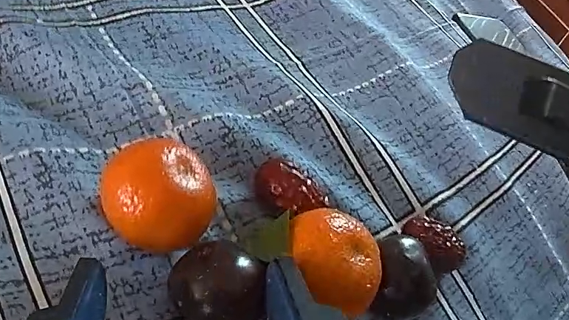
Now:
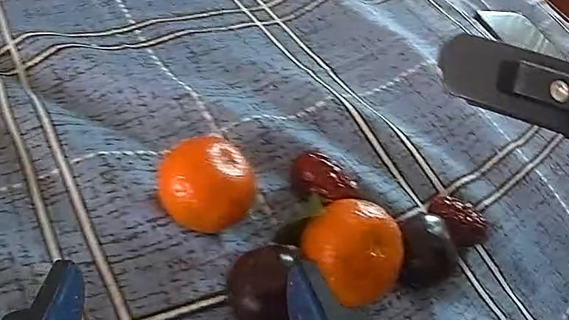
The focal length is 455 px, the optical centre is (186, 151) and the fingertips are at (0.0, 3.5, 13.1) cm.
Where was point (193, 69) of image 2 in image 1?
[148, 54]
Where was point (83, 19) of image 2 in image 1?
out of view
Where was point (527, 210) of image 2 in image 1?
[503, 232]
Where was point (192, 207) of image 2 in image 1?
[140, 221]
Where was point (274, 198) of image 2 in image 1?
[235, 211]
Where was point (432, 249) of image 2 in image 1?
[408, 275]
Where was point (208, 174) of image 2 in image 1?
[161, 185]
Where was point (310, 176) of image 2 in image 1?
[277, 189]
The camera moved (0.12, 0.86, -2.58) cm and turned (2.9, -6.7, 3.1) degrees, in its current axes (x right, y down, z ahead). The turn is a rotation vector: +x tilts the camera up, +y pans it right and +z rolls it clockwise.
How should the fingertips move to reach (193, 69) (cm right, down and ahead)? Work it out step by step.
Match in image 1: (148, 54)
Lens distortion: too large to triangulate
Depth by eye ≈ 22.4 cm
Right of the camera = (x - centre x) · depth / focal length = (193 - 186) · 22.4 / 455 = 0.3 cm
Down from the camera = (y - centre y) · depth / focal length = (69 - 151) · 22.4 / 455 = -4.0 cm
From the fingertips = (right, down, depth) - fingertips = (0.3, -4.0, 22.4) - (0.0, 3.5, 13.1) = (0.3, -7.5, 9.3) cm
Between the fingers? no
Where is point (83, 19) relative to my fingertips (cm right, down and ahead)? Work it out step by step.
Match in image 1: out of view, so can't triangulate
Depth by eye ≈ 24.2 cm
Right of the camera ≈ -5.7 cm
Down from the camera ≈ -7.4 cm
From the fingertips = (right, down, depth) - fingertips = (-5.7, -7.4, 24.2) - (0.0, 3.5, 13.1) = (-5.7, -10.9, 11.1) cm
Between the fingers? no
